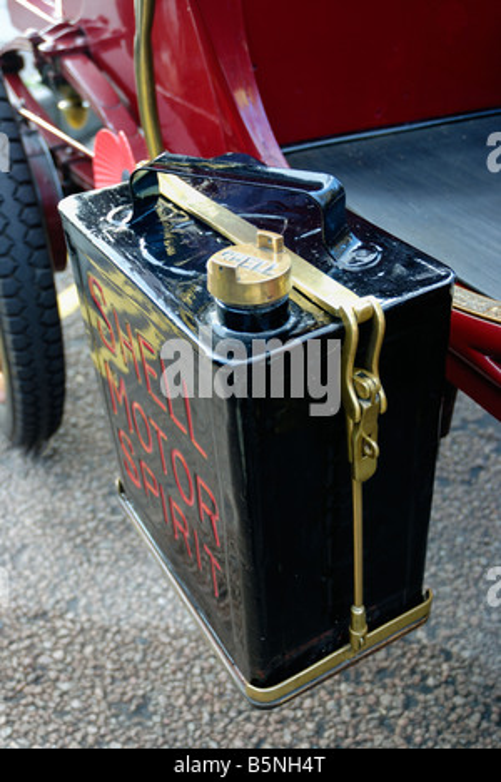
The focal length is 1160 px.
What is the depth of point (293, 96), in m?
1.10
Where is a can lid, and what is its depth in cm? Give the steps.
Position in the image: (251, 273)
Edge pixels: (207, 286), (291, 258)
Span in the image = √((291 - 207)² + (286 - 258)²) = 89 px
Real span ≈ 5.4 cm
Depth = focal length · real span / span in the image = 1160 · 5.4 / 89 = 70.4 cm
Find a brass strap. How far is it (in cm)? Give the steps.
Position in the image: (353, 373)
Edge pixels: (176, 176), (363, 647)
Span in the image = √((363 - 176)² + (647 - 176)²) = 507 px
Real span ≈ 32.8 cm
Depth = focal length · real span / span in the image = 1160 · 32.8 / 507 = 75.0 cm
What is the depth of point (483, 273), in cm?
94.9
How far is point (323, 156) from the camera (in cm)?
114.2
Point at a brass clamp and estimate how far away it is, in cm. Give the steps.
Position in the image: (361, 438)
Edge pixels: (354, 652), (371, 298)
Span in the image = √((371 - 354)² + (652 - 298)²) = 354 px
Real span ≈ 22.8 cm
Depth = focal length · real span / span in the image = 1160 · 22.8 / 354 = 74.7 cm
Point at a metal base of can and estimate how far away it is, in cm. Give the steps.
Position in the image: (314, 669)
Edge pixels: (121, 502), (361, 659)
Span in the image = √((361 - 121)² + (659 - 502)²) = 287 px
Real span ≈ 21.7 cm
Depth = focal length · real span / span in the image = 1160 · 21.7 / 287 = 87.7 cm
